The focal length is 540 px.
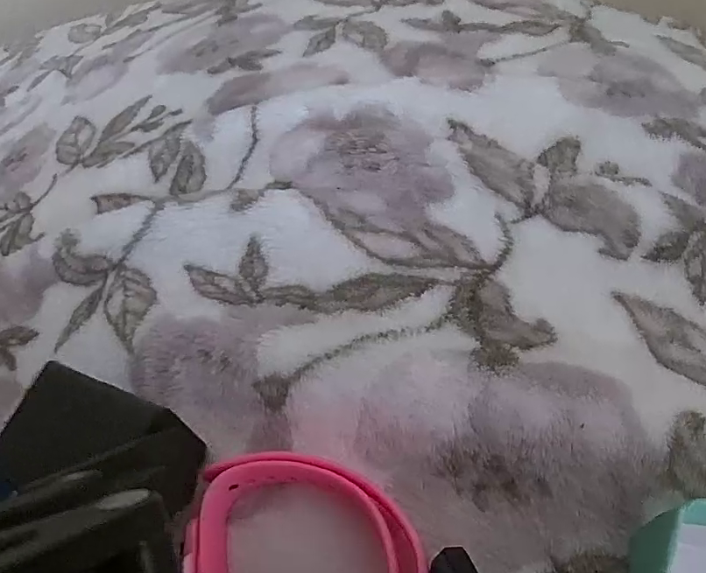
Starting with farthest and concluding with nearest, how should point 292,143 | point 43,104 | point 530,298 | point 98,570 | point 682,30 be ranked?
point 43,104 → point 682,30 → point 292,143 → point 530,298 → point 98,570

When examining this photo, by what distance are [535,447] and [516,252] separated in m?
0.066

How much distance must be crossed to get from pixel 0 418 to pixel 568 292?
0.638 ft

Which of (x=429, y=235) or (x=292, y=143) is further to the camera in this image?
(x=292, y=143)

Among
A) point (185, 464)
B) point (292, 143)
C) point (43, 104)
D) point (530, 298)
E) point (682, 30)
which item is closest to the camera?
point (185, 464)

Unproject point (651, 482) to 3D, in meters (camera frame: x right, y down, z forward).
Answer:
(0.074, 0.043, 0.111)

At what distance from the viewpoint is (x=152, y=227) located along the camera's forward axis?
0.187 metres

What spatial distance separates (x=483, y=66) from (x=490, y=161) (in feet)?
0.226

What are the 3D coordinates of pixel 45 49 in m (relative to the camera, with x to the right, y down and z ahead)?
(-0.242, -0.215, 0.367)

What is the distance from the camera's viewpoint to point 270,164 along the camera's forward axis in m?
0.204

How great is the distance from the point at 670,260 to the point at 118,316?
0.184m

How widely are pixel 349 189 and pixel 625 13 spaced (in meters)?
0.219

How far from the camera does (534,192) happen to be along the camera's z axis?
178 mm

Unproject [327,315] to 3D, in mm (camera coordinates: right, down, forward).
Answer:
(-8, 8, 157)

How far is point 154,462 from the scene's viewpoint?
0.107 meters

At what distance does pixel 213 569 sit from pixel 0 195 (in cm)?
23.7

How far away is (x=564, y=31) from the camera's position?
0.804ft

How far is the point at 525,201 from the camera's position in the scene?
0.176 metres

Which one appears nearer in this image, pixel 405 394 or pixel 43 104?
pixel 405 394

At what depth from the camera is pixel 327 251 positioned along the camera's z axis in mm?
172

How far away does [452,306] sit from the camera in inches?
6.09

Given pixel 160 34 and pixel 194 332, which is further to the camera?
pixel 160 34

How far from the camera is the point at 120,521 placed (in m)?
0.055
